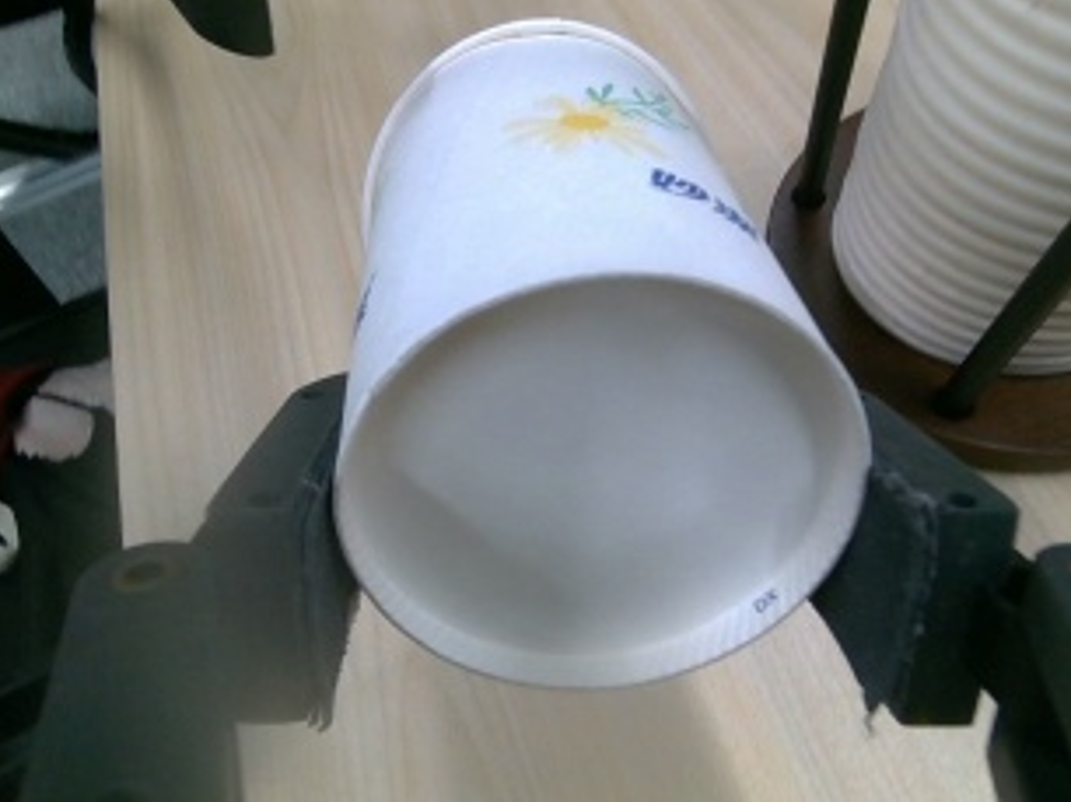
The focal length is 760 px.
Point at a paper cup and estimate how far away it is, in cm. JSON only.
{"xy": [603, 457], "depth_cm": 6.6}
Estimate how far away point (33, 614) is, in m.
0.25
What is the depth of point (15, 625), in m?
0.25
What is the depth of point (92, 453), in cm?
31.6
